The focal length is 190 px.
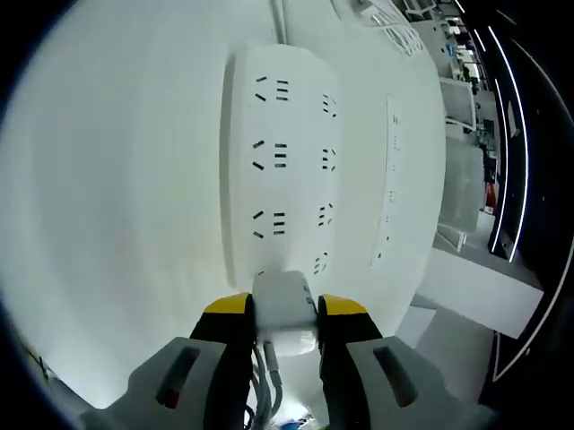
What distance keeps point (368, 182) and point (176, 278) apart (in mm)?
243

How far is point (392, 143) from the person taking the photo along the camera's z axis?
251mm

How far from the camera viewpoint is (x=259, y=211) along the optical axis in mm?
126

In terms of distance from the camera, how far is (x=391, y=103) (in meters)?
0.232

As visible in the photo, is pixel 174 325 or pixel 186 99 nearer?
pixel 186 99

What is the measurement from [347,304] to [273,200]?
80 mm

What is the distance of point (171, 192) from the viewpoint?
117 millimetres

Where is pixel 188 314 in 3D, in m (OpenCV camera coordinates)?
(-0.091, 0.095, 0.144)

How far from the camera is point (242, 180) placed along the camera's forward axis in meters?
0.120

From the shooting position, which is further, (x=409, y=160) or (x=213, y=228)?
(x=409, y=160)

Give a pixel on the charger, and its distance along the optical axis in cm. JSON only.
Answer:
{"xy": [285, 312], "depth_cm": 8.6}

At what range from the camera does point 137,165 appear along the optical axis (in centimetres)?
9.8

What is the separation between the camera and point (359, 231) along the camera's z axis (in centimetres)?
24.5

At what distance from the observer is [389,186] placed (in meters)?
0.269

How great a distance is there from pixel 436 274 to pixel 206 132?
2.748m

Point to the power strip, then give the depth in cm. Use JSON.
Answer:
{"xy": [304, 152], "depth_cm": 13.2}

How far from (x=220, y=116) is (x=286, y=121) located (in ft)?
0.165

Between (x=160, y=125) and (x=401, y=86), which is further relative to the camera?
(x=401, y=86)

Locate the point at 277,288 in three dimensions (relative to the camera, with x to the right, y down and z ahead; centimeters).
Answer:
(-0.5, 4.3, 10.4)
